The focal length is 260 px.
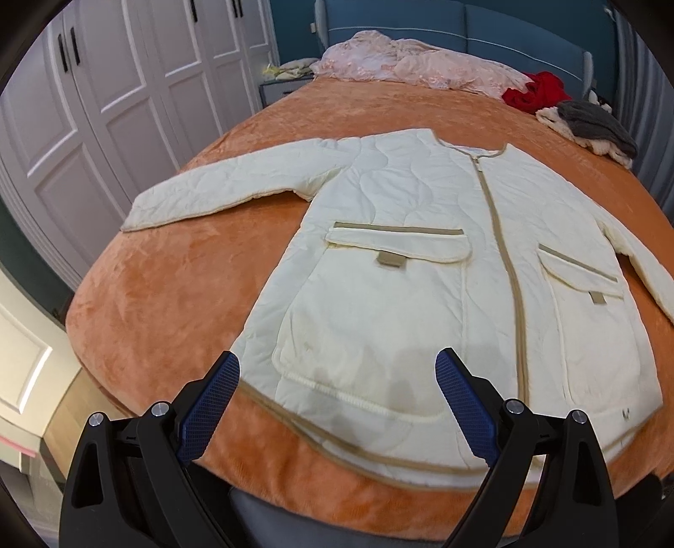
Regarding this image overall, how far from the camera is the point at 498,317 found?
0.668 feet

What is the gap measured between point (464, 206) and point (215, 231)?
1.141 ft

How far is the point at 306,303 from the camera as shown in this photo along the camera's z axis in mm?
224

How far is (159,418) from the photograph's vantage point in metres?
0.06

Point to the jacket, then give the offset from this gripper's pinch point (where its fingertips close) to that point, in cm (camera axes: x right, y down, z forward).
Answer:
(404,270), offset (6.2, -4.6, 10.8)

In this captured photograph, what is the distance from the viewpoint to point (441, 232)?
0.909 feet

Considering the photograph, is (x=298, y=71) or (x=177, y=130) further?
(x=298, y=71)

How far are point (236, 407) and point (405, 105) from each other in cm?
89.1

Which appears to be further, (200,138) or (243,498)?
(200,138)

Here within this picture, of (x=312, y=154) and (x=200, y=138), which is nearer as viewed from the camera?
(x=312, y=154)

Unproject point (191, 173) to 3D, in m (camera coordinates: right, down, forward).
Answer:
(-0.301, -0.223, 0.436)

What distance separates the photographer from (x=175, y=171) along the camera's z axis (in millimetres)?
1039

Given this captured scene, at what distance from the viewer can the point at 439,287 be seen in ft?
0.74

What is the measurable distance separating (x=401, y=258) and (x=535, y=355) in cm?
16.0

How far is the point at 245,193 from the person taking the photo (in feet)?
1.16

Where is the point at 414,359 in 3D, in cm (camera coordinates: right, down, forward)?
(5.7, 5.8, 18.6)

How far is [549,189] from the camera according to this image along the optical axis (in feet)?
1.05

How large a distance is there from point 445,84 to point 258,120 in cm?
88.0
